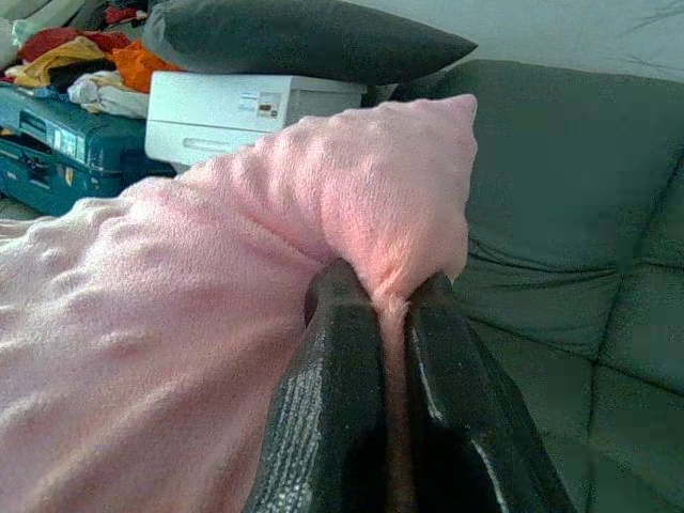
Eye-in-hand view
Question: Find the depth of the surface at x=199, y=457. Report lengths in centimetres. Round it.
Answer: ~8 centimetres

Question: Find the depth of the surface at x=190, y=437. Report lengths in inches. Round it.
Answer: ~3 inches

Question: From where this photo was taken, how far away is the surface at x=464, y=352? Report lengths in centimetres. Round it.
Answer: ~7 centimetres

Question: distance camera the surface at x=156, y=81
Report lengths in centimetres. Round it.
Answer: ~89 centimetres

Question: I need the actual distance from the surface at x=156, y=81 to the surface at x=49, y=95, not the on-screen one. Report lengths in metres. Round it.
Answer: ~0.33 metres

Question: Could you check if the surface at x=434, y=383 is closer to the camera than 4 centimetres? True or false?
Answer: false

